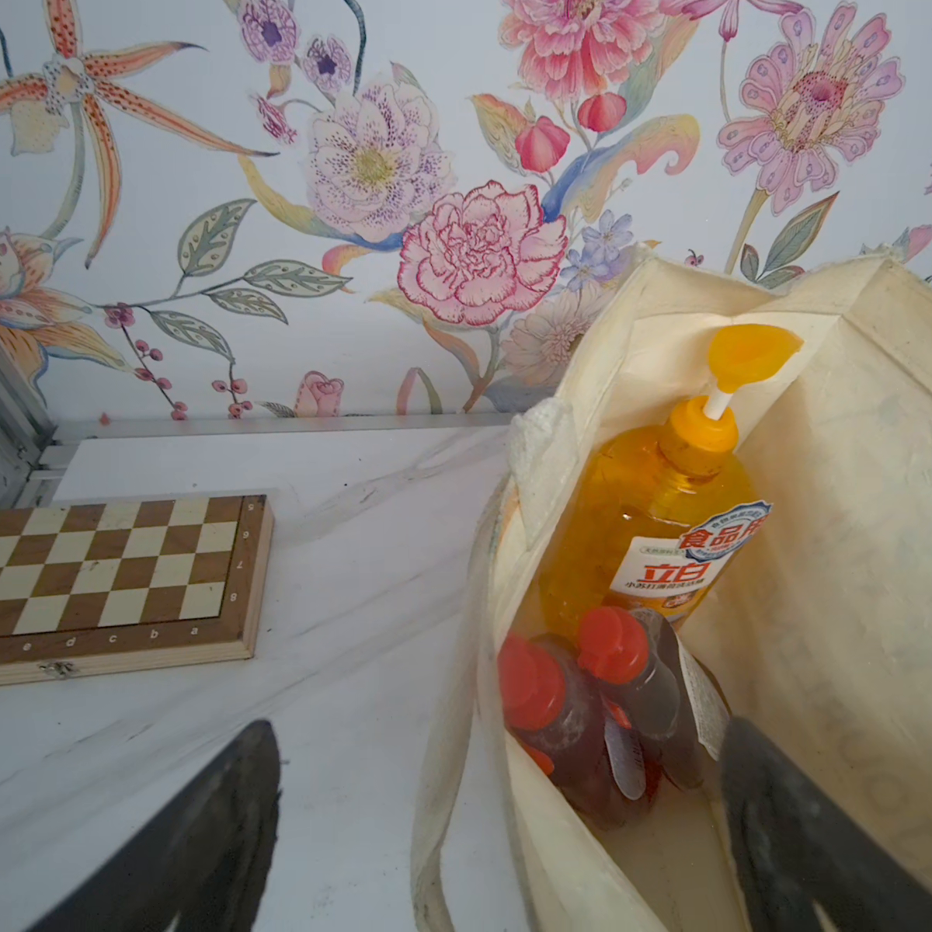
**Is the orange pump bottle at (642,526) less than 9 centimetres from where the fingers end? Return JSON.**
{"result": false}

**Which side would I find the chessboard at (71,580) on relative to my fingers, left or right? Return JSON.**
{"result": "left"}

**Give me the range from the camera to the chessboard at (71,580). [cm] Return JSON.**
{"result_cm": 37.5}

